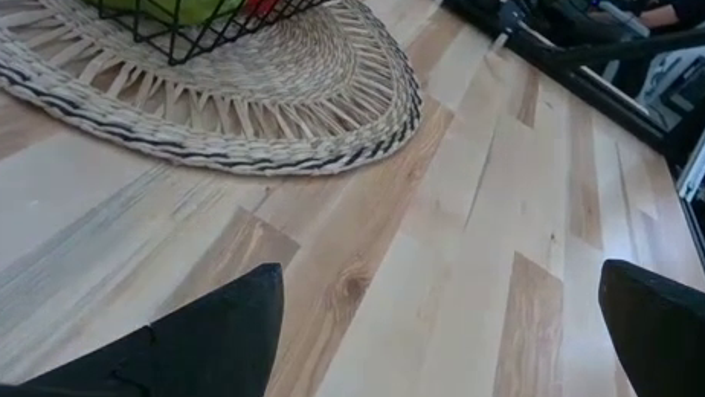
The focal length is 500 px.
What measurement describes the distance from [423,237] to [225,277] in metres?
0.14

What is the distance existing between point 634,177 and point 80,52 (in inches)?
23.09

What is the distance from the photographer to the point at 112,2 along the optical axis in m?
0.32

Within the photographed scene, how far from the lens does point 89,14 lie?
0.32 m

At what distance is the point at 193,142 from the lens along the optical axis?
282 mm

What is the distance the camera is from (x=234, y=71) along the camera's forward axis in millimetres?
343

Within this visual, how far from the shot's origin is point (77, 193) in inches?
9.21

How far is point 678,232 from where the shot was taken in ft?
1.75

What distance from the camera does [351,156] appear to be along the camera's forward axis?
1.111ft

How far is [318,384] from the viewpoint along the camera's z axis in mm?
221

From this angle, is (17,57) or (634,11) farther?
(634,11)

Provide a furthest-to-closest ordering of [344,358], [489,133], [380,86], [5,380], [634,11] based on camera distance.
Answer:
[634,11] > [489,133] > [380,86] > [344,358] > [5,380]

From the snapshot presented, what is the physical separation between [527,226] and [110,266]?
303 mm

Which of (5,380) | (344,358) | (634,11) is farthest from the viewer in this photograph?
(634,11)

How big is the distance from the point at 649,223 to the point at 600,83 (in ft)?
1.04

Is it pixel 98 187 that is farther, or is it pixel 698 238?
pixel 698 238

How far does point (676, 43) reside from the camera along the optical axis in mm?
636

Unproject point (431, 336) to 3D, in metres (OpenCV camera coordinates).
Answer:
(0.044, 0.076, 0.270)

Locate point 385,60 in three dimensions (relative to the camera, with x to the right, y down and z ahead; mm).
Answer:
(32, -131, 470)

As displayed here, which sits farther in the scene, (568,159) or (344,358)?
(568,159)

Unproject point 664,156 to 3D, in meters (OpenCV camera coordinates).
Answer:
(0.472, -0.063, 0.704)

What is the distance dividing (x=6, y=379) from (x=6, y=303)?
29 mm

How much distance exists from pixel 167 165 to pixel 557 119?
489 mm
